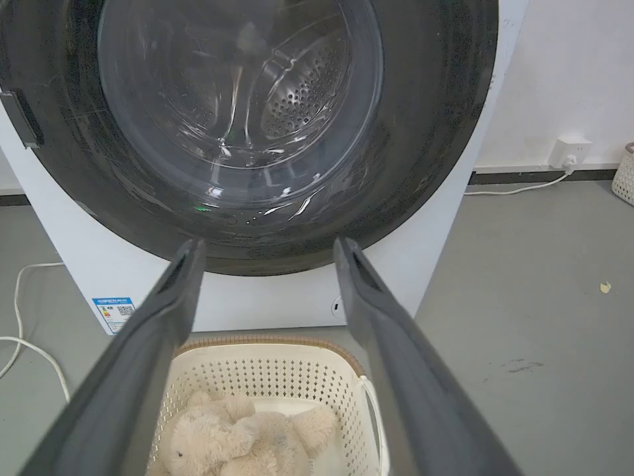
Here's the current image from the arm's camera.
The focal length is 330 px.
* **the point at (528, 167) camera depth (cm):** 110.8
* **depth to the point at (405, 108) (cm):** 34.0
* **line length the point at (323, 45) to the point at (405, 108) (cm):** 11.7
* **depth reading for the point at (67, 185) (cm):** 34.9
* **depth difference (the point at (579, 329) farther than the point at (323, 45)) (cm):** 35.8
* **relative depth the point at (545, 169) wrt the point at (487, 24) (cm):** 82.4
